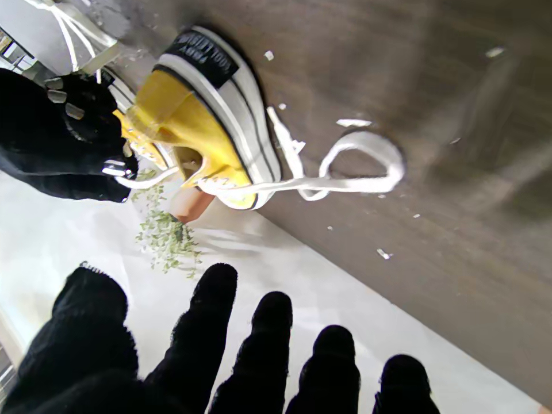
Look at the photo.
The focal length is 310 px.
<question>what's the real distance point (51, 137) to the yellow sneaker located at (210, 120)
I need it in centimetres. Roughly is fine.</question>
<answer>approximately 13 cm</answer>
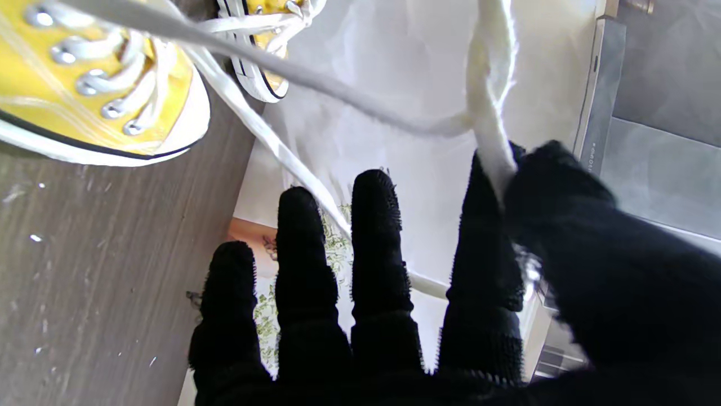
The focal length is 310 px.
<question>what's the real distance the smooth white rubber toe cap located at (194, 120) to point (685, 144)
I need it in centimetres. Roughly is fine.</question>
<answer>approximately 91 cm</answer>
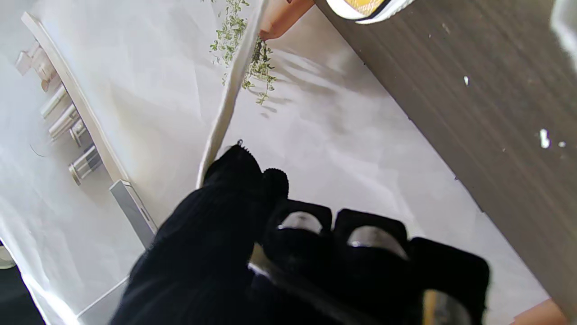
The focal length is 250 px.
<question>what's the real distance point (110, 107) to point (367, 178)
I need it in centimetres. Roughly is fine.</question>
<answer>approximately 54 cm</answer>
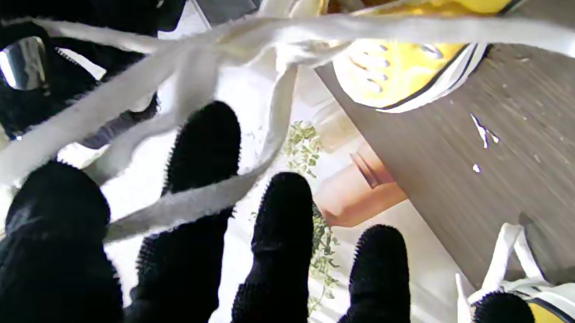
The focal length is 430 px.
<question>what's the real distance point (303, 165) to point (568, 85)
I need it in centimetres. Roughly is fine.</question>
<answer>approximately 46 cm</answer>
